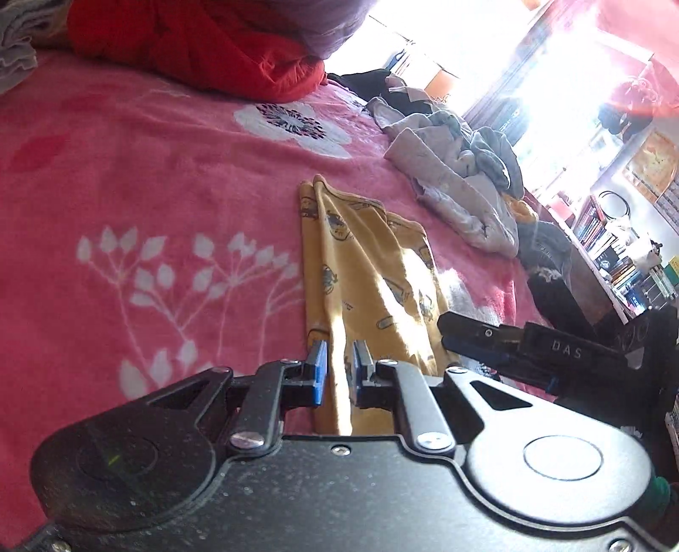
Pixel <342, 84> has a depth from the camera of 0.95 meters.
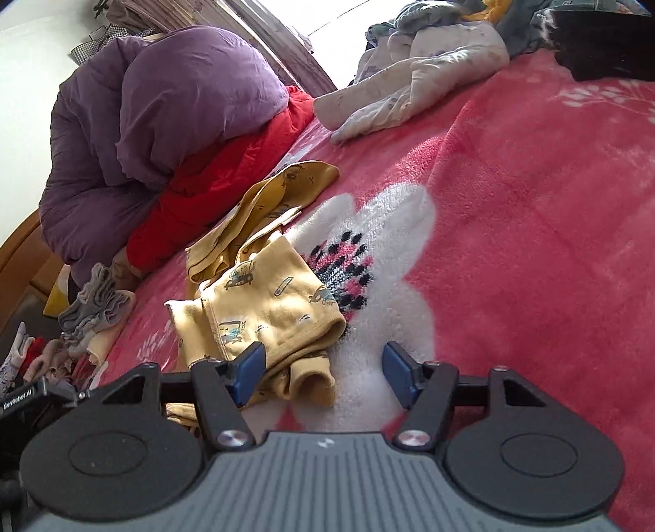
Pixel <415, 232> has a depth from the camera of 0.19 meters.
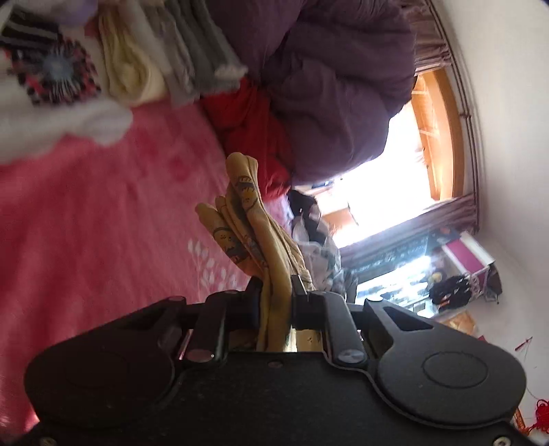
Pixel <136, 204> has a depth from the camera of 0.23 meters.
